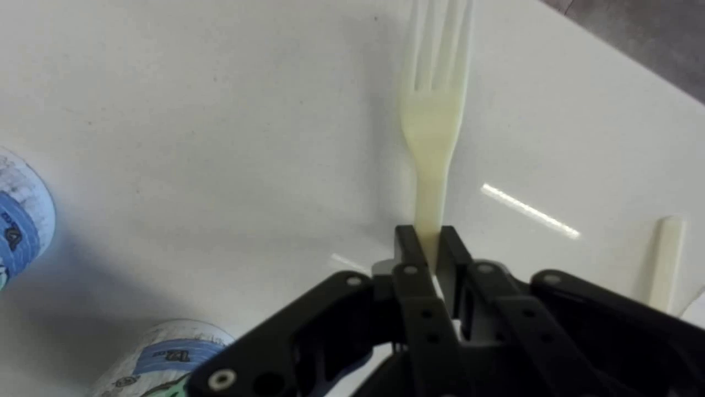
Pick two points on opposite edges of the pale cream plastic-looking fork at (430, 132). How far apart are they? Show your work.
Physical span ≈ 2.1 cm
Opposite edges: (401, 130), (458, 135)
Apparent span = √((458 − 401)² + (135 − 130)²) = 57 px
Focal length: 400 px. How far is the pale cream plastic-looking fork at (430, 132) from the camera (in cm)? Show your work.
Depth = focal length × physical span ÷ apparent span = 400 × 2.1 ÷ 57 = 14.7 cm
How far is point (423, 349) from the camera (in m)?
0.084
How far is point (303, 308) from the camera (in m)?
0.106
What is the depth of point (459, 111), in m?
0.150
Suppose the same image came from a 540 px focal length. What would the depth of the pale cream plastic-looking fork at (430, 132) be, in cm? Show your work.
Depth = focal length × physical span ÷ apparent span = 540 × 2.1 ÷ 57 = 19.9 cm
